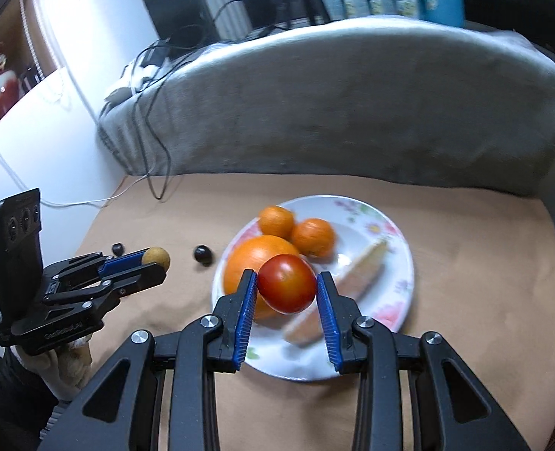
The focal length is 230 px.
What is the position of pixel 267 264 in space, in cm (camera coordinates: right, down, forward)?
(-0.5, 2.1, 12.3)

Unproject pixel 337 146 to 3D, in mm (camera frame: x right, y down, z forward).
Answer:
(71, -94, 262)

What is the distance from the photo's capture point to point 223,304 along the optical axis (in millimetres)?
94

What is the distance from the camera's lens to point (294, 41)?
176 mm

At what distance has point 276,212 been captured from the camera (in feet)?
0.730

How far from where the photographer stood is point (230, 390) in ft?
0.540

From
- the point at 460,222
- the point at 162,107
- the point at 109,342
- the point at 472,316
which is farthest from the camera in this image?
the point at 162,107

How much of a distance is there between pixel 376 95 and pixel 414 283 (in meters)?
0.182

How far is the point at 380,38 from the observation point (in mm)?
141

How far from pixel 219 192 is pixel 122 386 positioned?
0.323 m

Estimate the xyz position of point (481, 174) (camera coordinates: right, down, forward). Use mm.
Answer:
(235, -58, 187)

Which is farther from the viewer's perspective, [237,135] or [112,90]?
[112,90]

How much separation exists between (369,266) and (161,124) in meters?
0.381

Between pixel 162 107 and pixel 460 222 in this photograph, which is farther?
pixel 162 107

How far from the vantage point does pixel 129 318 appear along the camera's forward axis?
24.8 cm

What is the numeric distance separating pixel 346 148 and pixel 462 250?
0.175 m

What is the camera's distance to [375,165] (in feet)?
0.854

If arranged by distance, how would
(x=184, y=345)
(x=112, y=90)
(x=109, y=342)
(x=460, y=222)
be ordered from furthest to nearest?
(x=112, y=90) → (x=109, y=342) → (x=460, y=222) → (x=184, y=345)

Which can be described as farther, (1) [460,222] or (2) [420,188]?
(2) [420,188]

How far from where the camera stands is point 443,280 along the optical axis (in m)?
0.168

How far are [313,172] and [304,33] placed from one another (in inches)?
7.23

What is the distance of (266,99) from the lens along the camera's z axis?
0.243m
